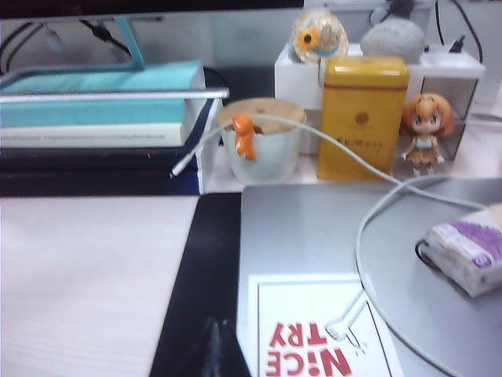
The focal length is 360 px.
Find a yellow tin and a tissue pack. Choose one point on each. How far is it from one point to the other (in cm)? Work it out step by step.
Yellow tin: at (362, 117), depth ~ 38.5 cm
Tissue pack: at (469, 251), depth ~ 24.7 cm
Offset in the image plane ~ 12.4 cm
Depth offset = 38.5 - 24.7 = 13.8 cm
Distance = sqrt(offset in the image plane**2 + depth offset**2) = sqrt(12.4**2 + 13.8**2) = 18.6 cm
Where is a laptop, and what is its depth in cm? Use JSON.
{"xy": [353, 236], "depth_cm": 31.3}
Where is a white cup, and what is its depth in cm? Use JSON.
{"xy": [259, 154], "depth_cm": 39.1}
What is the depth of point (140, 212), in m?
0.396
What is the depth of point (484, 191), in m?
0.360
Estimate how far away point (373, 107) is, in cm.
37.8
